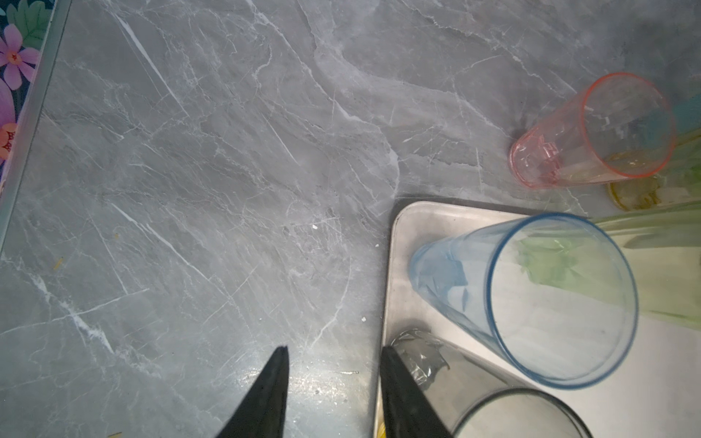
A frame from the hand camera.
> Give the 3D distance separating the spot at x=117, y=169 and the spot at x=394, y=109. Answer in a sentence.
The direct distance between the spot at x=117, y=169 and the spot at x=394, y=109 works out to 30.6 cm.
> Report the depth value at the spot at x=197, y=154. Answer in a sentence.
In camera coordinates, the spot at x=197, y=154 has a depth of 26.4 cm.
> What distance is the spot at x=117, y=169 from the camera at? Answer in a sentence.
Seen from the camera, the spot at x=117, y=169 lies at a depth of 25.6 cm.
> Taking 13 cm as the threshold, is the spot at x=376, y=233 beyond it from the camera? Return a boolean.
True
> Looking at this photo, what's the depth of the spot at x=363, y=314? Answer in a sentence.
The distance between the lens and the spot at x=363, y=314 is 25.9 cm.
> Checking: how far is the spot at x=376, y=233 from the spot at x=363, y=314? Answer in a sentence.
Measured in 3D, the distance from the spot at x=376, y=233 to the spot at x=363, y=314 is 8.1 cm.
